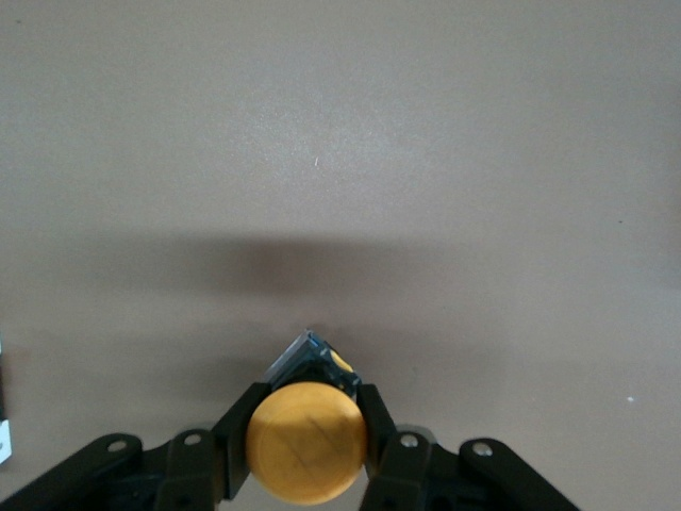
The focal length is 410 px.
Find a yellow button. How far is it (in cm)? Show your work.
Position in the image: (305, 435)
Edge pixels: (246, 443), (366, 443)
Apparent span = 366 - 246 = 120 px
True span: about 3.9 cm
Depth = focal length * true span / apparent span = 410 * 3.9 / 120 = 13.3 cm
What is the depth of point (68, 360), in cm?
21.7
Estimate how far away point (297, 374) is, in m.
0.170
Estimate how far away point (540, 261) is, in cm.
22.9
